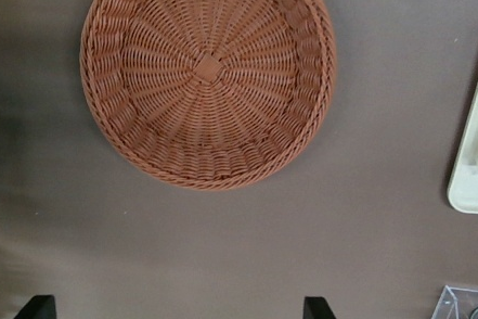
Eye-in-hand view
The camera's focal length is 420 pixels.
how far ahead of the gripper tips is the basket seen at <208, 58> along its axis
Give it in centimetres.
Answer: 37.8
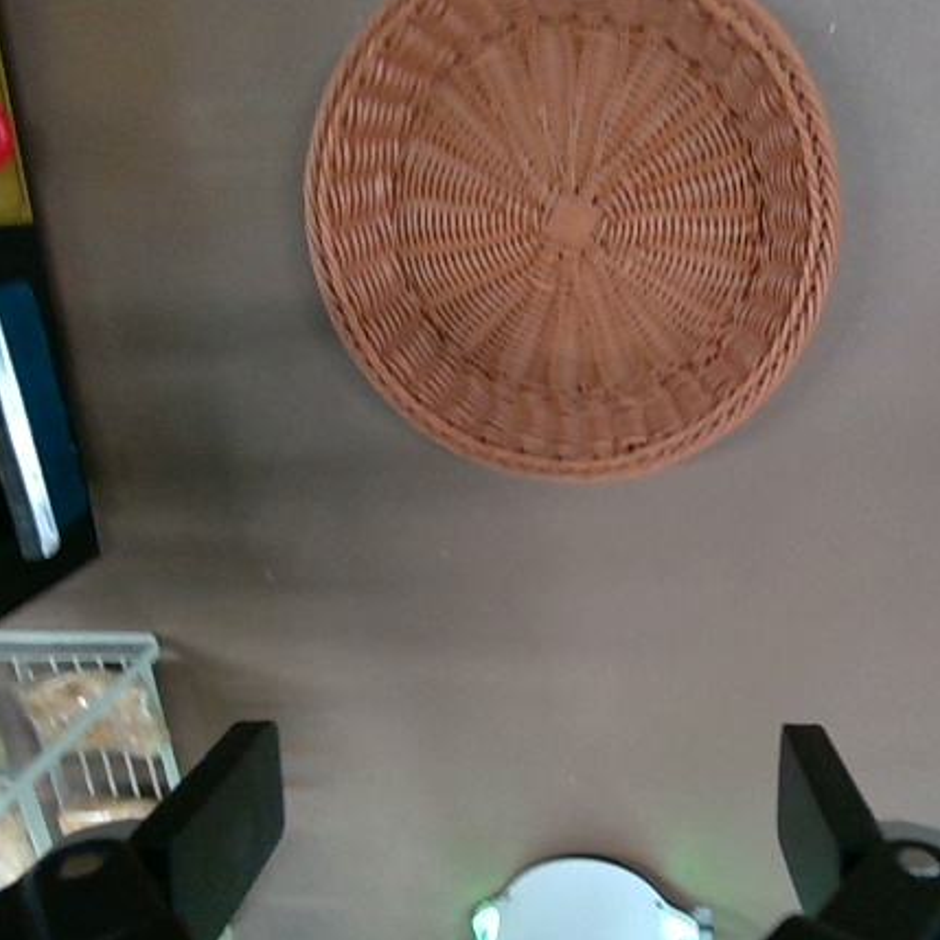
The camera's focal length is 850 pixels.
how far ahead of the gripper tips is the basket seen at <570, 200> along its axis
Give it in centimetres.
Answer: 36.4
